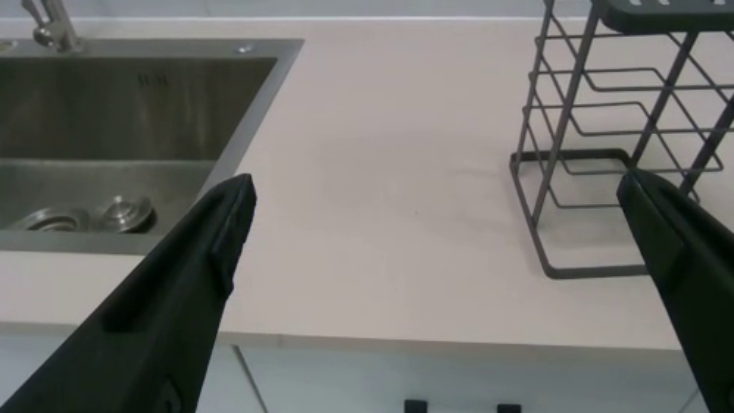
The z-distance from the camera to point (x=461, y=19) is 74.4 cm.
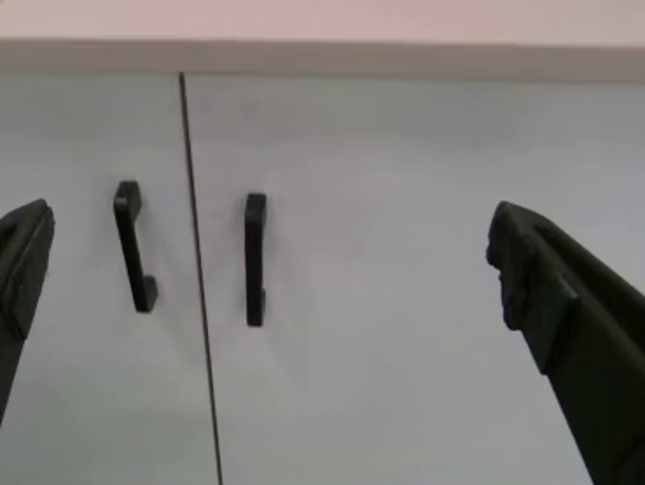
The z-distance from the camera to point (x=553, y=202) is 36.0 cm.
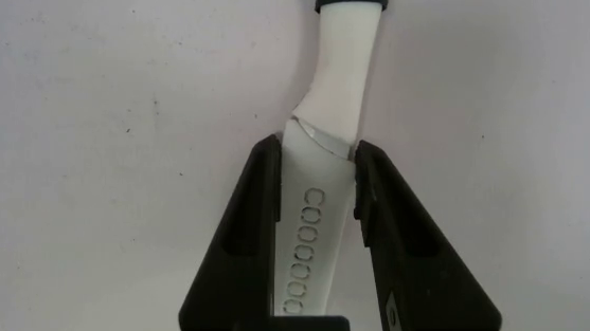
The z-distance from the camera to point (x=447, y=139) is 11.3 cm.
